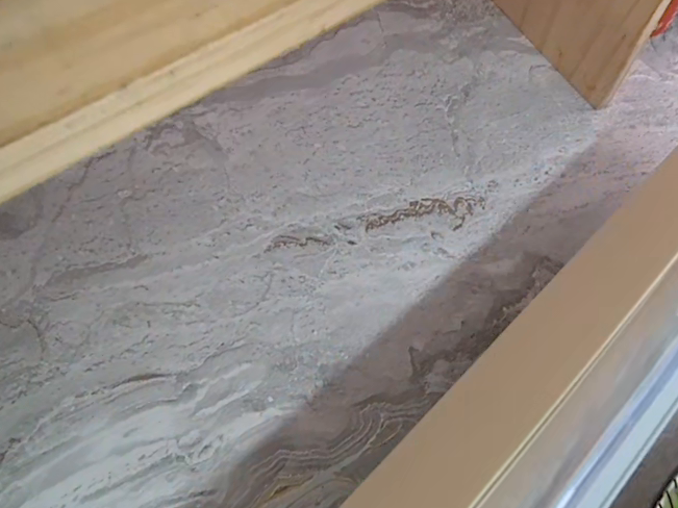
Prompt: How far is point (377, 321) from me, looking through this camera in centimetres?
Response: I'd estimate 36.4 cm.

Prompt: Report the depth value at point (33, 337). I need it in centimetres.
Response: Looks like 35.7 cm.

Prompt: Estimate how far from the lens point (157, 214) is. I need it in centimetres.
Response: That's 38.5 cm.

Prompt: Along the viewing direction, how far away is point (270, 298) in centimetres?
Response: Roughly 36.8 cm from the viewpoint.

